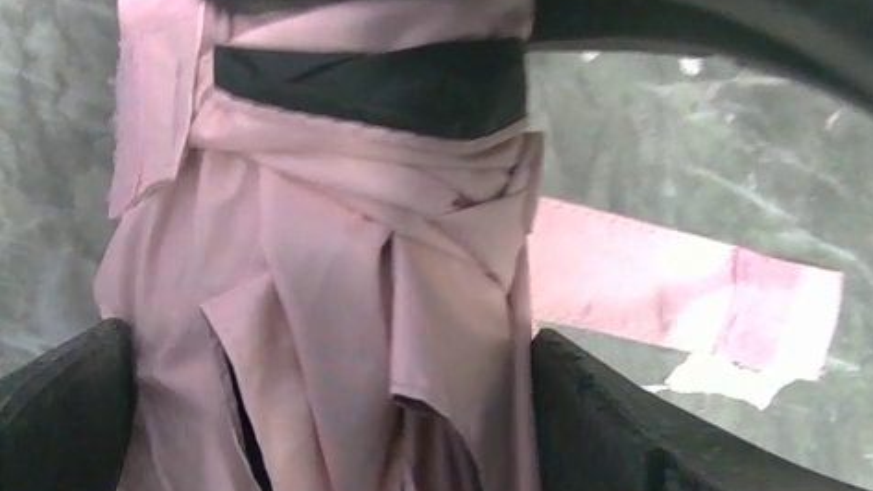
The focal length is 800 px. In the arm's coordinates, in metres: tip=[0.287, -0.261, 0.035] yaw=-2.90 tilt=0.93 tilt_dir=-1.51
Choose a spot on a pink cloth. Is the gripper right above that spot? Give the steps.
Pink cloth: pixel (316, 253)
Going straight down, the gripper lands at: (332, 343)
Gap right in the picture ≈ -0.009 m
Gap up in the picture ≈ 0.017 m
Picture right, in the arm's axes = (cos(yaw), sin(yaw)) = (cos(-2.90), sin(-2.90)) = (-0.971, -0.239)
Picture up, in the arm's axes = (-sin(yaw), cos(yaw)) = (0.239, -0.971)
Move = gap right × picture right + gap up × picture up = -0.009 × (-0.971, -0.239) + 0.017 × (0.239, -0.971) = (0.013, -0.014) m
Target = tip + move = (0.287, -0.261) + (0.013, -0.014) = (0.300, -0.275) m
Distance to move = √(0.013² + (-0.014)²) = 0.019 m
Lined up (within 0.02 m)? 0.019 < 0.02, so yes
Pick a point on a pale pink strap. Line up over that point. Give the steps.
Pale pink strap: pixel (635, 281)
Going straight down, the gripper lands at: (332, 343)
Gap right in the picture ≈ 0.085 m
Gap up in the picture ≈ 0.012 m
Picture right, in the arm's axes = (cos(yaw), sin(yaw)) = (cos(-2.90), sin(-2.90)) = (-0.971, -0.239)
Picture up, in the arm's axes = (-sin(yaw), cos(yaw)) = (0.239, -0.971)
Move = gap right × picture right + gap up × picture up = 0.085 × (-0.971, -0.239) + 0.012 × (0.239, -0.971) = (-0.080, -0.032) m
Target = tip + move = (0.287, -0.261) + (-0.080, -0.032) = (0.207, -0.293) m
Distance to move = √((-0.080)² + (-0.032)²) = 0.086 m
Lined up already (within 0.02 m)? 0.086 ≥ 0.02, so no
